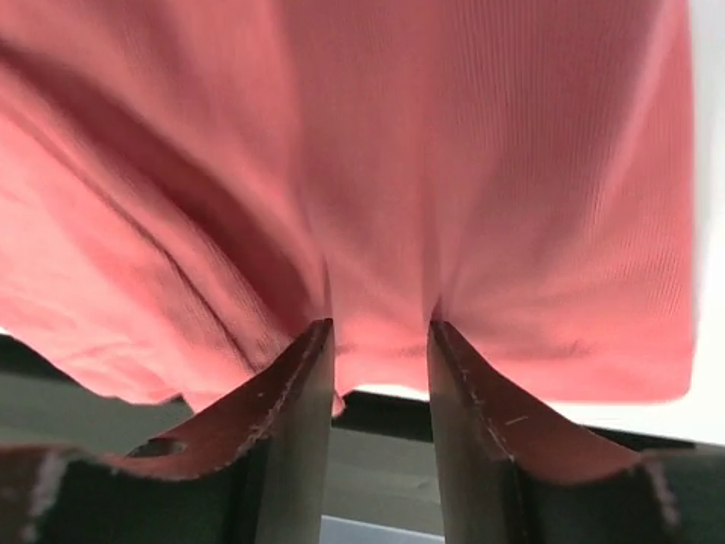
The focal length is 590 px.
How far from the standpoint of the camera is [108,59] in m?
0.138

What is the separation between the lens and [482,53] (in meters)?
0.118

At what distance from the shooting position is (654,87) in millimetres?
115

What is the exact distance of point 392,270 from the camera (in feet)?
0.537

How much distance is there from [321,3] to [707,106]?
74mm

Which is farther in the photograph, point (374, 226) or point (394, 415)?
point (394, 415)

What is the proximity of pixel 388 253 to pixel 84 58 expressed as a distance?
0.084 m

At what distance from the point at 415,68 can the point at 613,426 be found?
13.1 centimetres

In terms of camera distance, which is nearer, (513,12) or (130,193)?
(513,12)

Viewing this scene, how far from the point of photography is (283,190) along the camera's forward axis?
154 millimetres

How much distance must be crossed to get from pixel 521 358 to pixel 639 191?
5.7cm

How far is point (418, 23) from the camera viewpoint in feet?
0.382

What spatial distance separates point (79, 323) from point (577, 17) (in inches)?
7.31

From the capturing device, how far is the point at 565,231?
0.140 meters

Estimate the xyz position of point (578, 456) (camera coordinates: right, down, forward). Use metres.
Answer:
(0.029, 0.025, 0.079)

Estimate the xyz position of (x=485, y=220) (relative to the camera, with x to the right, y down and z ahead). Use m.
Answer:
(0.029, -0.012, 0.147)

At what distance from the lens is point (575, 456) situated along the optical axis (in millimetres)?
79

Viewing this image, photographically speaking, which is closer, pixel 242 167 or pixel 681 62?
pixel 681 62

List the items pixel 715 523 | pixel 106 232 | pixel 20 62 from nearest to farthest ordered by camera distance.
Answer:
1. pixel 715 523
2. pixel 20 62
3. pixel 106 232

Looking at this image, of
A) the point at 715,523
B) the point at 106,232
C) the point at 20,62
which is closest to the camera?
the point at 715,523

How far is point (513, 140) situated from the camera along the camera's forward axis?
130mm

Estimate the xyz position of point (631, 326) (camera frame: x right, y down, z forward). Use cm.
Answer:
(7.3, 1.5, 16.2)
